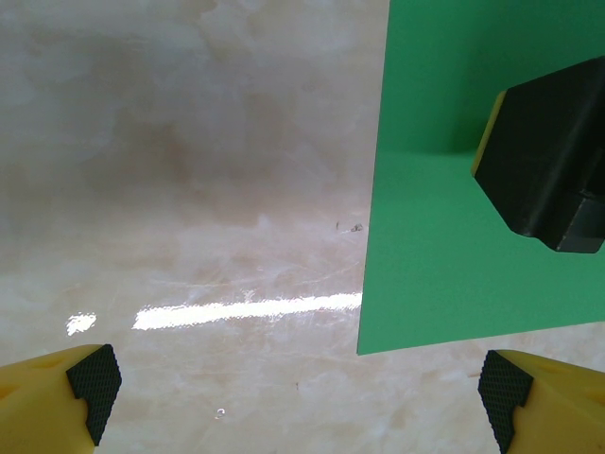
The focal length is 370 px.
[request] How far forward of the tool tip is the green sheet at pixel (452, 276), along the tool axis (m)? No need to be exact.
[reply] 0.10
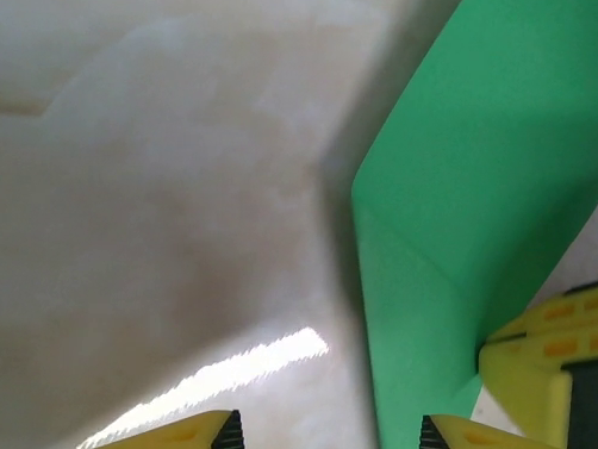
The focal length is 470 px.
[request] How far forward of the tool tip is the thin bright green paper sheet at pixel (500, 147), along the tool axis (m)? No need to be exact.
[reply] 0.09
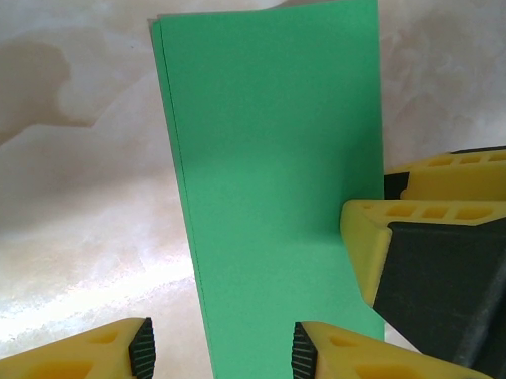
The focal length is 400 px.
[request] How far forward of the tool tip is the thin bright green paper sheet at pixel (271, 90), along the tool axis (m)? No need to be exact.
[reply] 0.08
